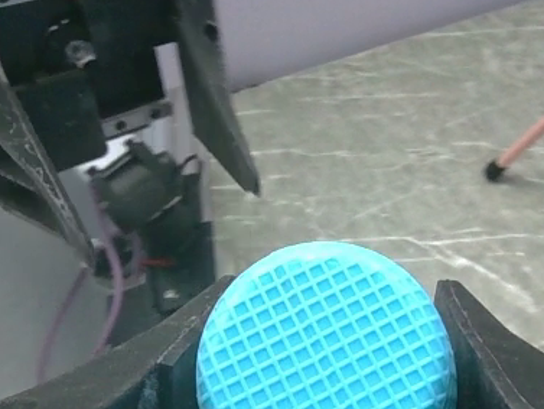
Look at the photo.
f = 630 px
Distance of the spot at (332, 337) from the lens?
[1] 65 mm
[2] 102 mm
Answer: [2]
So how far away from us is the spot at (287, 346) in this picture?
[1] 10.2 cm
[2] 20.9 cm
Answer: [1]
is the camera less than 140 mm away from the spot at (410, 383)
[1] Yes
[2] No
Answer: [1]
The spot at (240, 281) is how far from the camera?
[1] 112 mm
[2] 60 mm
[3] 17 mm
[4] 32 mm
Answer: [1]
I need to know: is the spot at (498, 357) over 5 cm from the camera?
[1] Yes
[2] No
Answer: [1]
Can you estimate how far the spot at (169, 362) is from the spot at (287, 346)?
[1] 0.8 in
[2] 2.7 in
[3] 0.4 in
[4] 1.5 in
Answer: [1]
